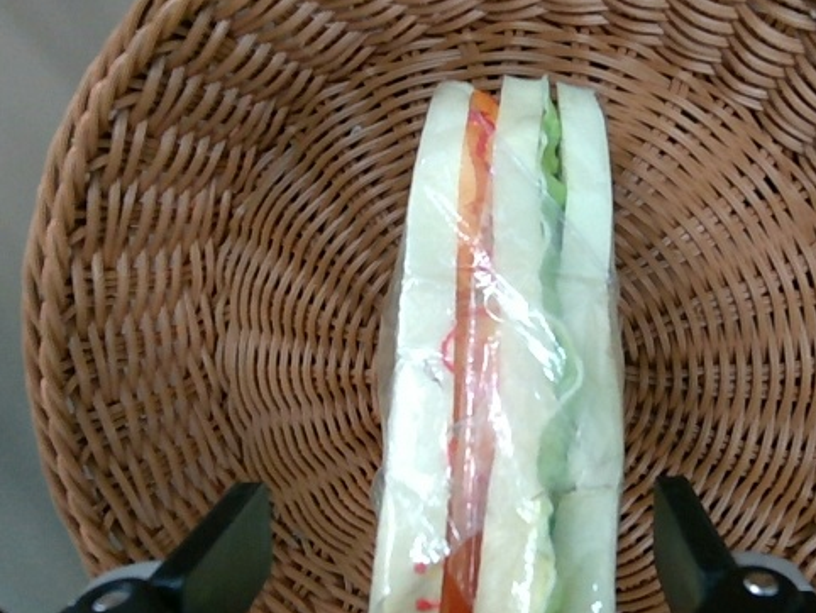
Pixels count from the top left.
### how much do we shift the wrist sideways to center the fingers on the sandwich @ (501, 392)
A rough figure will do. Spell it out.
Right one centimetre

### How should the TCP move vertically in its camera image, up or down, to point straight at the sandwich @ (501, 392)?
Up

